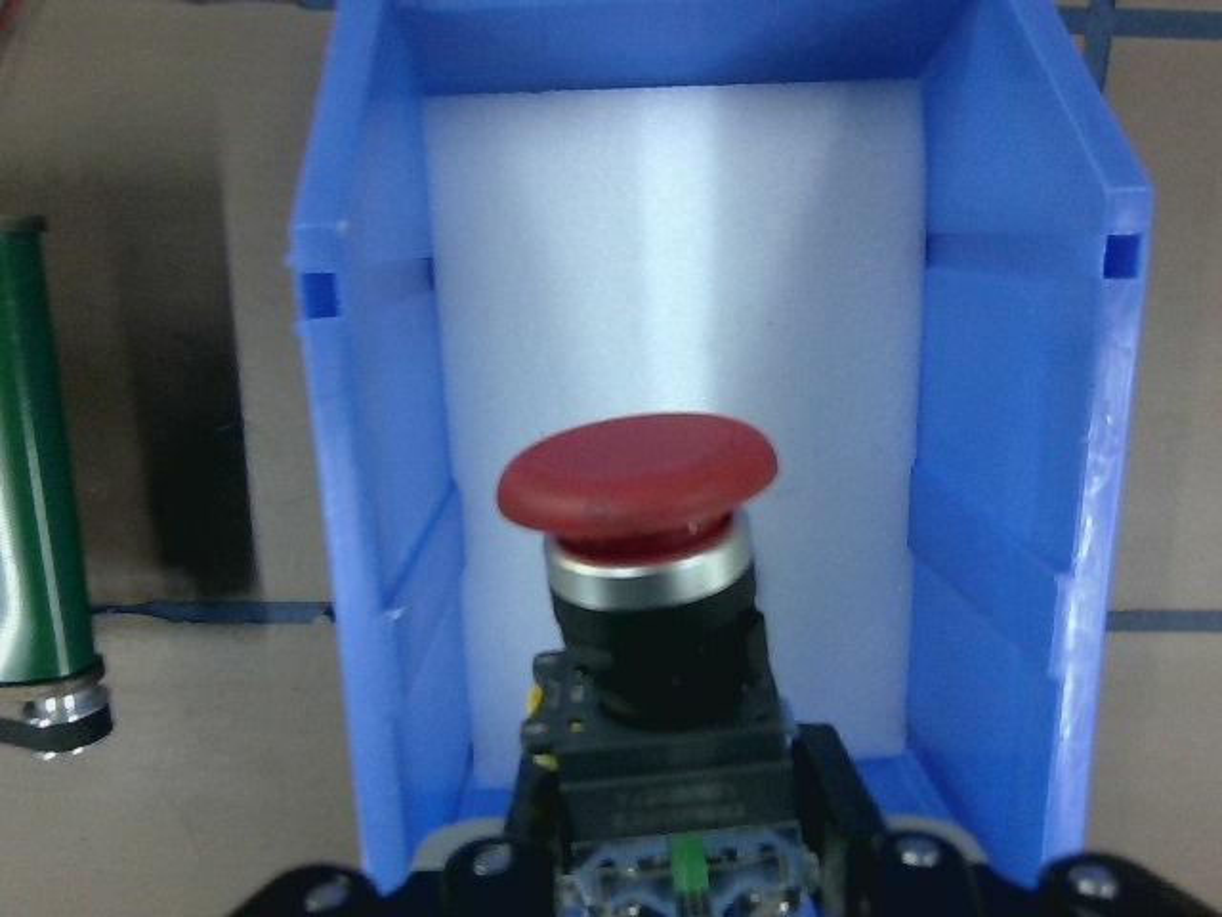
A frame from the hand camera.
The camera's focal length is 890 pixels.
### Give the true size of the red-capped button at (646, 486) along its longest axis.
1) 14.1 centimetres 2) 7.8 centimetres 3) 4.3 centimetres 4) 2.4 centimetres
3

### If I'm looking through this camera, how far away is the red-capped button at (646, 486)?
1) 27.9 centimetres 2) 12.8 centimetres
2

